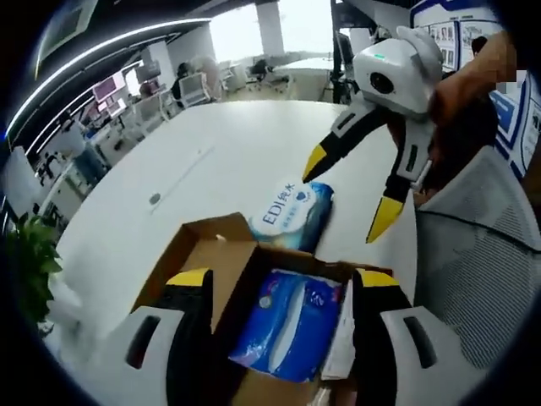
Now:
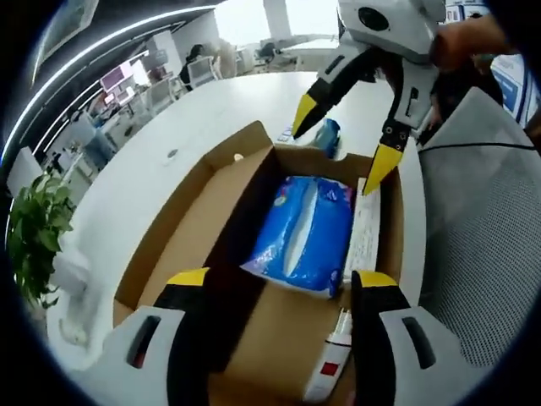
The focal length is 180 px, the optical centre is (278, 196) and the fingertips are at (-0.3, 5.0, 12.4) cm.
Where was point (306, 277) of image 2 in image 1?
[289, 373]
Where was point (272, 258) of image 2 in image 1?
[258, 357]
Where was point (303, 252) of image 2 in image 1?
[288, 352]
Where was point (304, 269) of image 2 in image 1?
[288, 365]
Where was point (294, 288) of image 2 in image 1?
[278, 379]
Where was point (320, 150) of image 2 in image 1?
[309, 245]
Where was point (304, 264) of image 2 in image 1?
[289, 362]
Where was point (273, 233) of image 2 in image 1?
[259, 333]
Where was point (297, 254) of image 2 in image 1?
[282, 354]
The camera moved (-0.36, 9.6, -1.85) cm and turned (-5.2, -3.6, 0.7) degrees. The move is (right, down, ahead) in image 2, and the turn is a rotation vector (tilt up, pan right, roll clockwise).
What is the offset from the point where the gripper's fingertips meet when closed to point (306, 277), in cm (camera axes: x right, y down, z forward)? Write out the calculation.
Match in image 1: (289, 373)
Lens distortion: too large to triangulate
Depth by eye ≈ 14.7 cm
Right of the camera ≈ 2.5 cm
Down from the camera ≈ 7.2 cm
Offset = (right, down, depth) − fingertips = (2.5, 7.2, 14.7) − (-0.3, 5.0, 12.4) = (2.8, 2.2, 2.3) cm
Between the fingers? no
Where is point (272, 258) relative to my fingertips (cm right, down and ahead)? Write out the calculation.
Match in image 1: (258, 357)
Lens distortion: too large to triangulate
Depth by eye ≈ 16.4 cm
Right of the camera ≈ -0.5 cm
Down from the camera ≈ 5.8 cm
Offset = (right, down, depth) − fingertips = (-0.5, 5.8, 16.4) − (-0.3, 5.0, 12.4) = (-0.2, 0.8, 4.0) cm
Between the fingers? no
